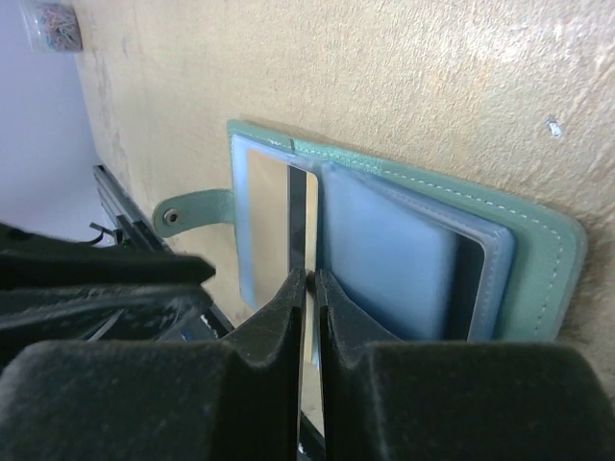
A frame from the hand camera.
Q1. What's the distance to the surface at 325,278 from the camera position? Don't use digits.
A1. thirteen centimetres

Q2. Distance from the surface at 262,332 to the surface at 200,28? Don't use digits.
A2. eighteen centimetres

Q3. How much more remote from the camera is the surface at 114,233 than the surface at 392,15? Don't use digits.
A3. forty-three centimetres

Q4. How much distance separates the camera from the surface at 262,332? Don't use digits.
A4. eight centimetres

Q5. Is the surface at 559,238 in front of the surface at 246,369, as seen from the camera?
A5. no

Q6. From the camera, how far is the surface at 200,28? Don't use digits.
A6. twenty centimetres

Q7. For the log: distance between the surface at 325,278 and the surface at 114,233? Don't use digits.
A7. forty-nine centimetres

